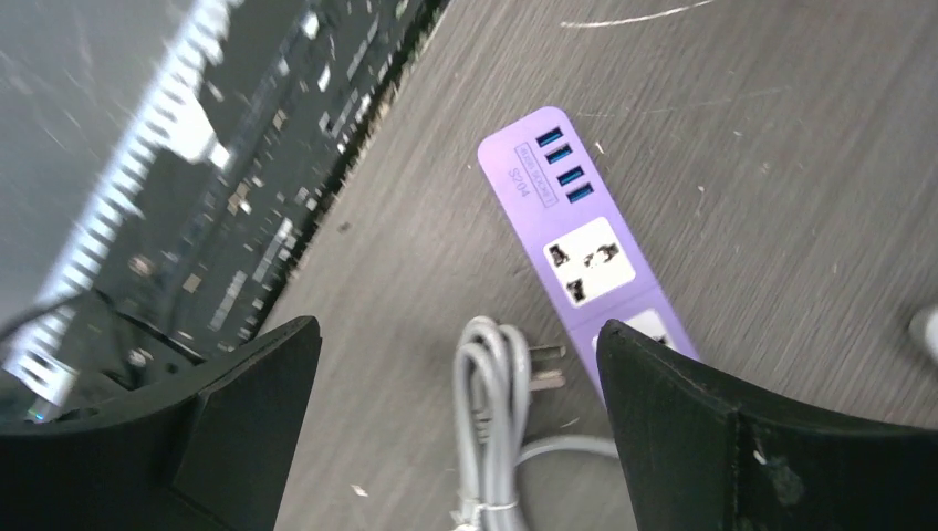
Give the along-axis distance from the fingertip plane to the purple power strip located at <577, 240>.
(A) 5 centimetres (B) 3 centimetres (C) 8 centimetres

C

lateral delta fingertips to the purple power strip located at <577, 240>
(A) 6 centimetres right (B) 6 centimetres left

A

